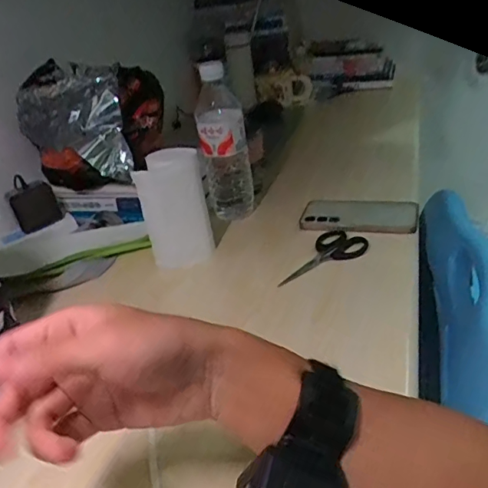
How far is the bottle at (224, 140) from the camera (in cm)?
69.8
